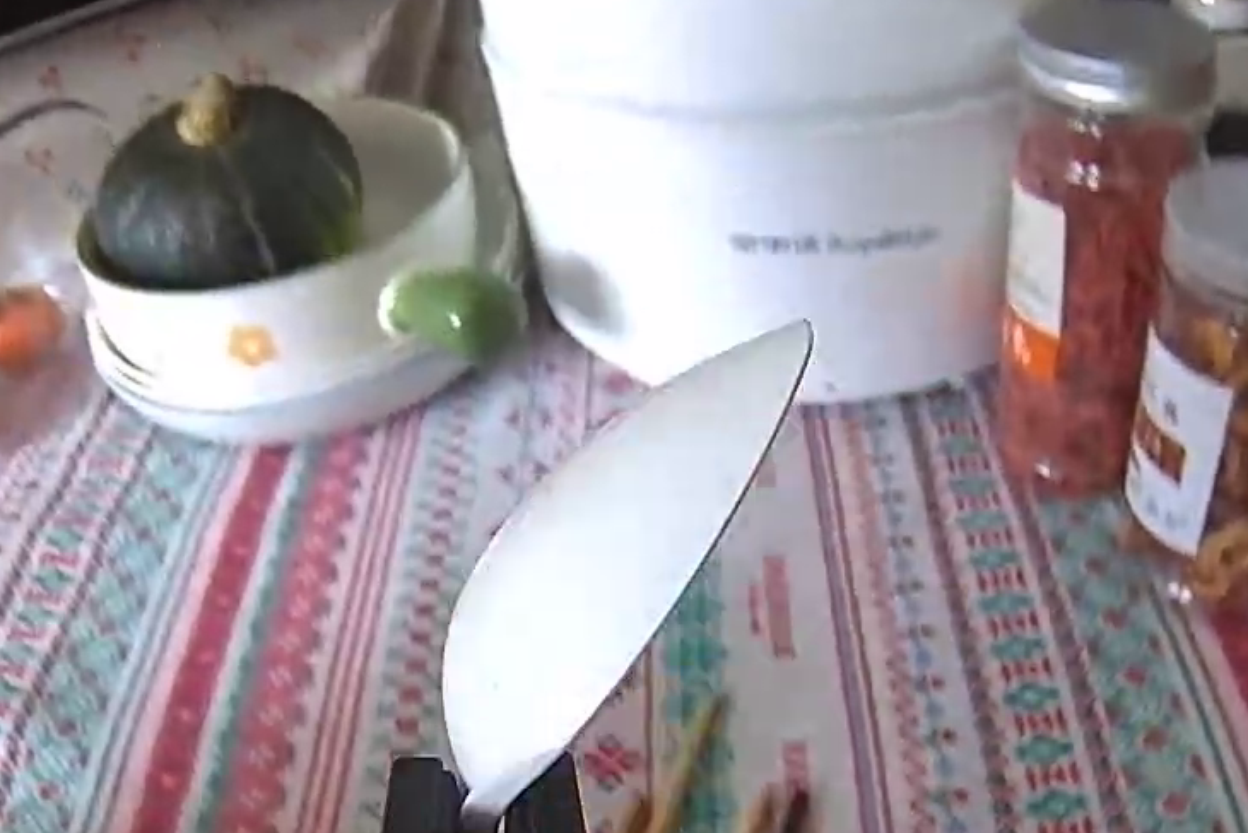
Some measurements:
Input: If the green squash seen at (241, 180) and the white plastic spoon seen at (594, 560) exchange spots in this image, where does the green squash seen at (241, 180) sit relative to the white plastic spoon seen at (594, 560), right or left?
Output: Right.
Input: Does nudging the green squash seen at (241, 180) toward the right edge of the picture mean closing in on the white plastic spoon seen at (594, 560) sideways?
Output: Yes.
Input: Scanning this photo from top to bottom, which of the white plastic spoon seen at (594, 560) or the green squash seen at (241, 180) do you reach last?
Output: The white plastic spoon.
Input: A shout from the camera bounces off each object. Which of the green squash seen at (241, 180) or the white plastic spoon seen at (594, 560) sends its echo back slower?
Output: The green squash.
